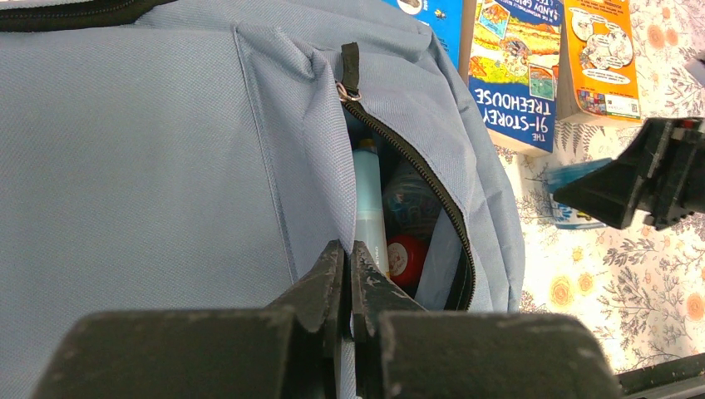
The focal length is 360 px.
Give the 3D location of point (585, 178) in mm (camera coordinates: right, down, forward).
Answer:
(231, -25, 353)

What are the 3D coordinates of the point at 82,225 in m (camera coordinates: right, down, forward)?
(-0.143, 0.012, 0.186)

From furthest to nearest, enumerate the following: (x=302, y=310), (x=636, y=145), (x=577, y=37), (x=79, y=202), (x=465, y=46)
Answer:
(x=577, y=37) → (x=465, y=46) → (x=636, y=145) → (x=79, y=202) → (x=302, y=310)

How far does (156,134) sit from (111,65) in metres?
0.045

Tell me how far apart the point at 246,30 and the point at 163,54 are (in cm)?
4.9

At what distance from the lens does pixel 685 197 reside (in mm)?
303

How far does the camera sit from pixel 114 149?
0.637ft

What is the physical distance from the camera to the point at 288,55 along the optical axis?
8.02 inches

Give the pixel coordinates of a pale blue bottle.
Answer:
(367, 199)

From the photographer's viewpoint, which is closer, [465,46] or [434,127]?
[434,127]

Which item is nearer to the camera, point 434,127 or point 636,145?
point 434,127

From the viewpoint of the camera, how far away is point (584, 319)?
43.2 cm

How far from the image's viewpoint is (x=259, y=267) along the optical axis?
0.673ft

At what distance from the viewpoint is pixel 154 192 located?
197 millimetres

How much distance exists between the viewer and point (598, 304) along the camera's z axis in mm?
442

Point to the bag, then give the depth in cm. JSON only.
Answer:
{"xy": [150, 150], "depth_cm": 19.9}

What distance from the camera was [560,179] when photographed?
16.41 inches

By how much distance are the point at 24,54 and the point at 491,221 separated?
1.092ft

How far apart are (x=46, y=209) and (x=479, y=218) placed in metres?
0.288
